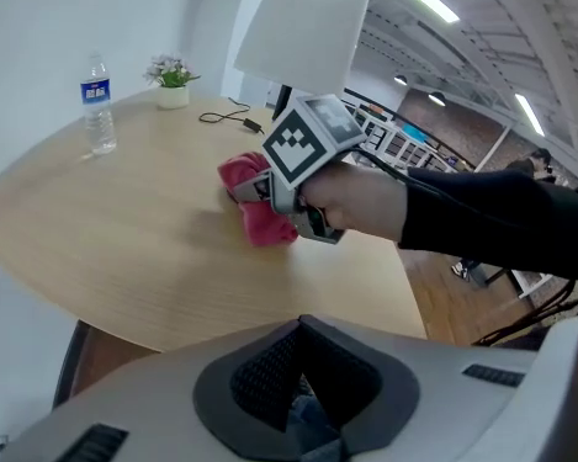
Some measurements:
Operator: Compute the depth of the small potted plant seen at (173, 80) in camera coordinates. [cm]
Robot: 47.3
Operator: Using depth, how far is the small potted plant seen at (173, 80) from the spot at (148, 221) (cm)?
Robot: 58.3
Operator: Is the spot at (422, 256) farther from the camera than the spot at (417, 102), or is it the other way around?
Robot: spot at (417, 102)
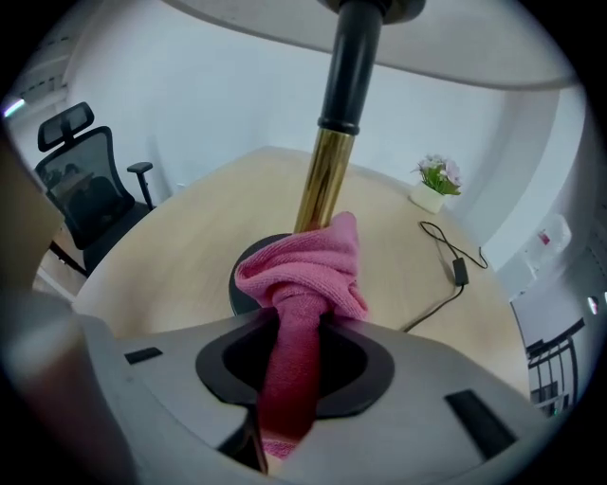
Operator: Compute the depth of the brass pole seen at (322, 188) in camera coordinates. [cm]
Robot: 7.8
Operator: Using depth, how far is the brass pole seen at (322, 188) from the spot at (219, 182) (cm)?
Robot: 33.3
Operator: Is the pink cloth seen at (308, 269) farther from the camera than the spot at (333, 171), or is it the other way around?
Robot: pink cloth seen at (308, 269)
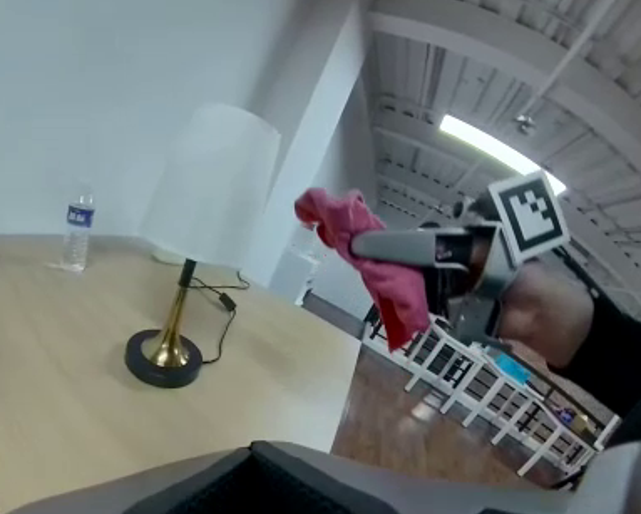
Operator: Compute the depth of the cloth seen at (394, 292) in camera coordinates. [cm]
Robot: 22.7
Operator: Using depth, how far is the lamp seen at (208, 188) from the cloth seen at (394, 292) (cm)?
Robot: 21.5
Operator: Is the spot at (206, 369) farther from the camera than the lamp seen at (208, 188), or is it the other way around?
Robot: spot at (206, 369)
